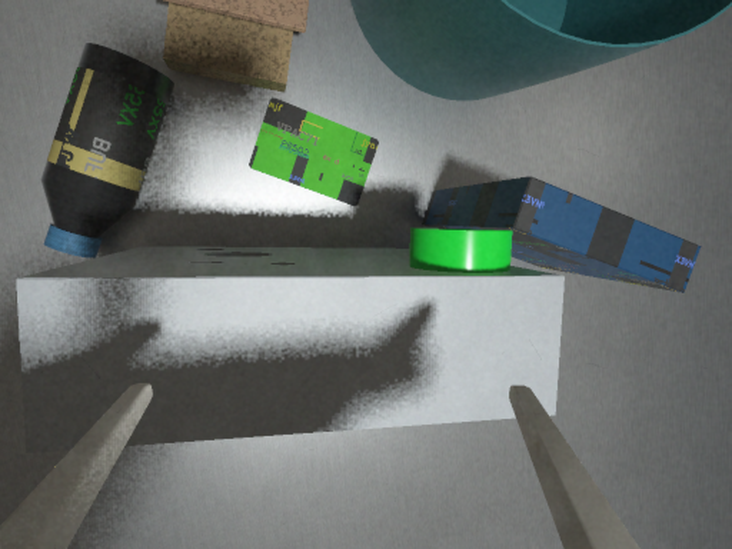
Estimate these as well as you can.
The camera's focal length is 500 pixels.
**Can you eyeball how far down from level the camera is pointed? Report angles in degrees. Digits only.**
76

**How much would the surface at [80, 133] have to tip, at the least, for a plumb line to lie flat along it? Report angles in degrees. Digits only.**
75

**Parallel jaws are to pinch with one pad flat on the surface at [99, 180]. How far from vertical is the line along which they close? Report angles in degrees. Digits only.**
23

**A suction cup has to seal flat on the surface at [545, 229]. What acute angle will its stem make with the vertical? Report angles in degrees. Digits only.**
1

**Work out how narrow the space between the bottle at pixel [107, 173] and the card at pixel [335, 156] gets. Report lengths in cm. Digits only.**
6

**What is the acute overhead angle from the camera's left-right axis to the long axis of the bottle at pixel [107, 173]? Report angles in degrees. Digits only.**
70

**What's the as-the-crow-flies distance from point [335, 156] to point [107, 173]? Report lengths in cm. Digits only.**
15

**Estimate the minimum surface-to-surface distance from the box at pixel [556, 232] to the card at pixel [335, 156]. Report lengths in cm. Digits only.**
5

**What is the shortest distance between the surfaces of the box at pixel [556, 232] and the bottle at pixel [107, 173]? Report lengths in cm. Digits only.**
20

